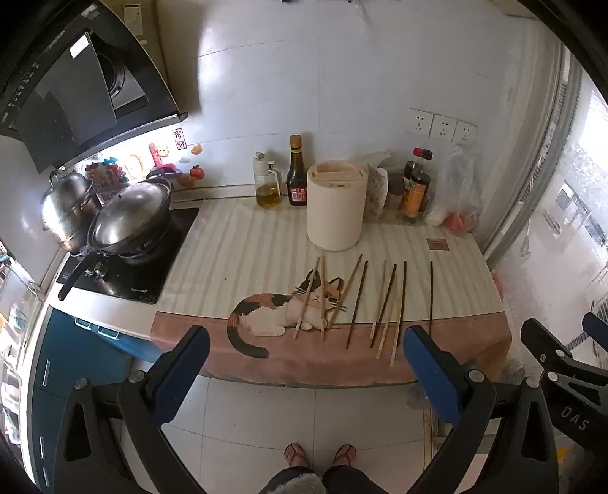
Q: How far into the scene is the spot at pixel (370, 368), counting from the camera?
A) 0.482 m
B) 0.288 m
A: A)
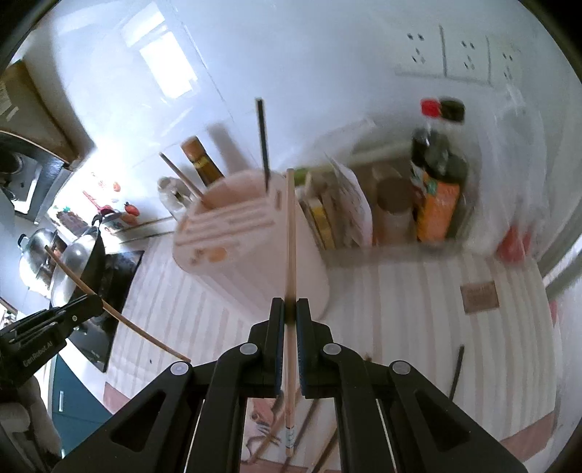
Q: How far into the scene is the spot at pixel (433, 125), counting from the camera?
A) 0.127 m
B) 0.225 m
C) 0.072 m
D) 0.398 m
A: B)
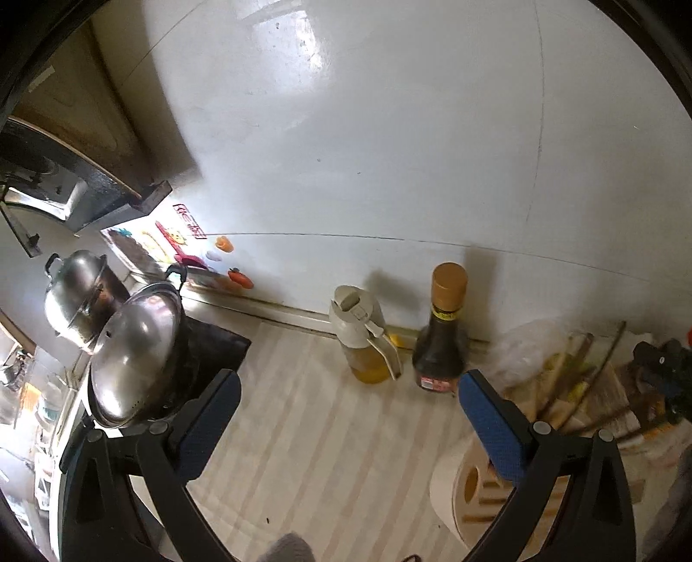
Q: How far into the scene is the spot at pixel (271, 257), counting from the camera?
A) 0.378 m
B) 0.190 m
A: A)
